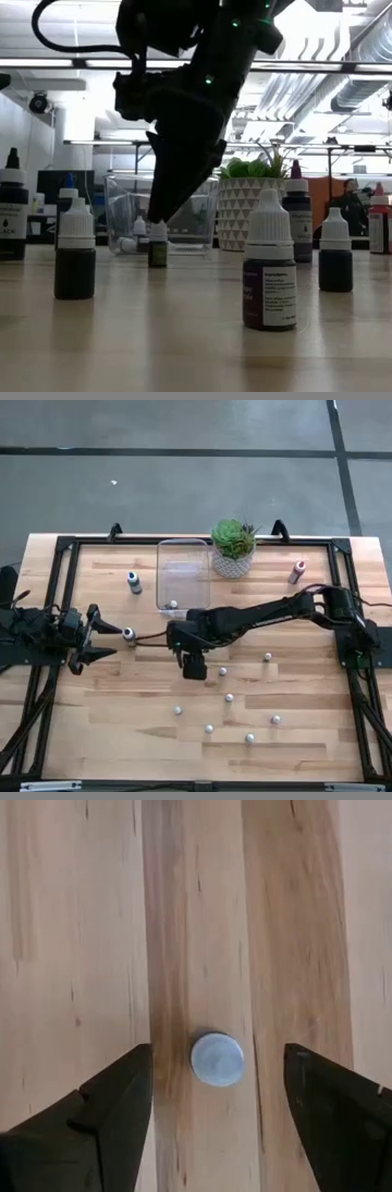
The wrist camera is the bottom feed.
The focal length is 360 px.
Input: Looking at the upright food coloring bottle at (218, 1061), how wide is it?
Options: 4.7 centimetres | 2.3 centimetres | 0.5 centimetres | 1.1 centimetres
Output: 2.3 centimetres
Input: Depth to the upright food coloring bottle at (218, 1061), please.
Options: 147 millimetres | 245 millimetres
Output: 147 millimetres
